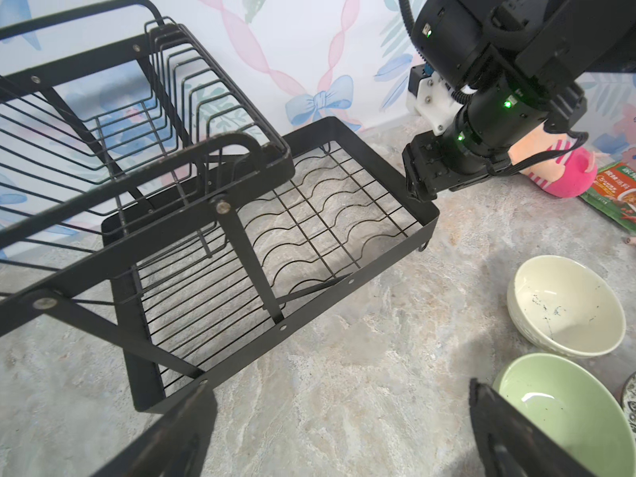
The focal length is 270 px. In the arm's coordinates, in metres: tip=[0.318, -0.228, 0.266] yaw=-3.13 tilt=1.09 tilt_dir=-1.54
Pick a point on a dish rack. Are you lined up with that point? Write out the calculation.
Dish rack: pixel (181, 231)
Spot straight below the gripper: (353, 429)
Gap right in the picture ≈ -0.102 m
Gap up in the picture ≈ 0.088 m
Picture right, in the arm's axes = (cos(yaw), sin(yaw)) = (cos(-3.13), sin(-3.13)) = (-1.000, -0.012)
Picture up, in the arm's axes = (-sin(yaw), cos(yaw)) = (0.012, -1.000)
Move = gap right × picture right + gap up × picture up = -0.102 × (-1.000, -0.012) + 0.088 × (0.012, -1.000) = (0.103, -0.087) m
New position = tip + move = (0.318, -0.228) + (0.103, -0.087) = (0.421, -0.315) m
Length of the move = √(0.103² + (-0.087)²) = 0.135 m
Lined up (within 0.02 m)? 0.135 ≥ 0.02, so no
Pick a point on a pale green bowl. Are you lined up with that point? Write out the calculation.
Pale green bowl: pixel (547, 386)
Spot straight below the gripper: (353, 429)
Gap right in the picture ≈ 0.222 m
Gap up in the picture ≈ 0.037 m
Picture right, in the arm's axes = (cos(yaw), sin(yaw)) = (cos(-3.13), sin(-3.13)) = (-1.000, -0.012)
Picture up, in the arm's axes = (-sin(yaw), cos(yaw)) = (0.012, -1.000)
Move = gap right × picture right + gap up × picture up = 0.222 × (-1.000, -0.012) + 0.037 × (0.012, -1.000) = (-0.222, -0.040) m
New position = tip + move = (0.318, -0.228) + (-0.222, -0.040) = (0.096, -0.268) m
Length of the move = √((-0.222)² + (-0.040)²) = 0.226 m
Lined up (within 0.02 m)? 0.226 ≥ 0.02, so no
